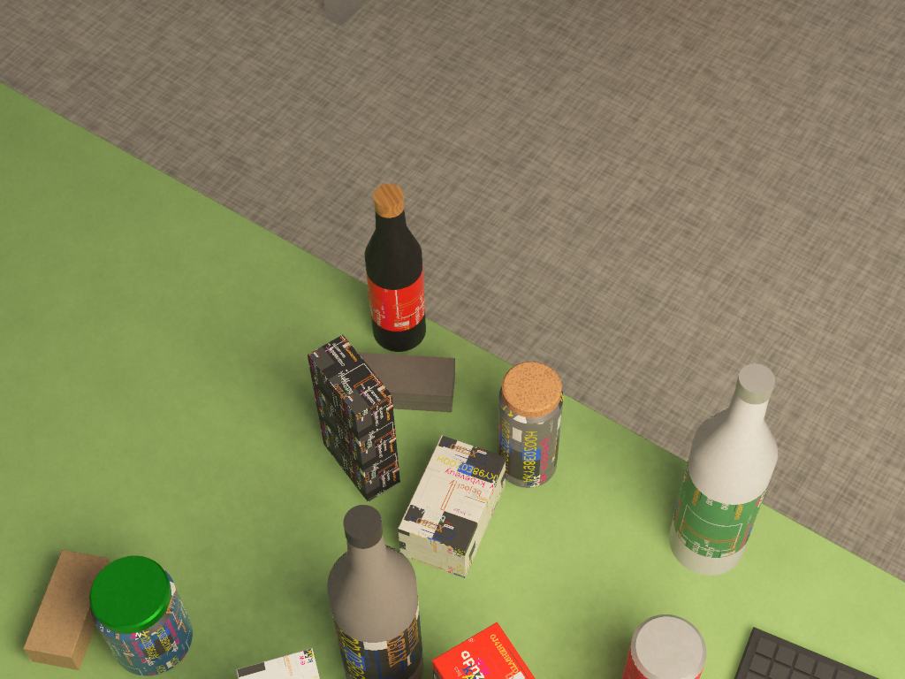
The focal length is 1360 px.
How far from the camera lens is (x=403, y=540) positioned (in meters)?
1.339

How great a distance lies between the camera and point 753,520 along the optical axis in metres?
1.283

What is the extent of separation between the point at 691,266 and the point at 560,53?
2.021 feet

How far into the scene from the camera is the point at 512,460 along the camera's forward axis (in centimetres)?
136.9

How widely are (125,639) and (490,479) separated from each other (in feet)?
1.247

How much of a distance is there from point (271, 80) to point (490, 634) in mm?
1933

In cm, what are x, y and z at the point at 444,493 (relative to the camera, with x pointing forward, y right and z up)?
(134.2, -0.8, -15.3)

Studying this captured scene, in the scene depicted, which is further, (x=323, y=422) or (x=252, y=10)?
(x=252, y=10)

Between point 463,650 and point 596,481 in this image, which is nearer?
point 463,650

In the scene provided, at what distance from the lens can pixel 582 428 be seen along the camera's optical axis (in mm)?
1453

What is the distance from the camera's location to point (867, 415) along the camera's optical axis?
7.750 feet

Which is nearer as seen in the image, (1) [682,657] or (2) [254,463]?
(1) [682,657]

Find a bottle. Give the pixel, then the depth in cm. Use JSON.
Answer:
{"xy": [375, 603], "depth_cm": 111.8}

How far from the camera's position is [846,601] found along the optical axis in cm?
133.5

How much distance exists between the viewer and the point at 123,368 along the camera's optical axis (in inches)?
59.29

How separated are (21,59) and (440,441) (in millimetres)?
1908

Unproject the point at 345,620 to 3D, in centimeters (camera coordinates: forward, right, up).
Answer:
(113.7, -9.0, -23.5)

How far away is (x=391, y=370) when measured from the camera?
4.790ft
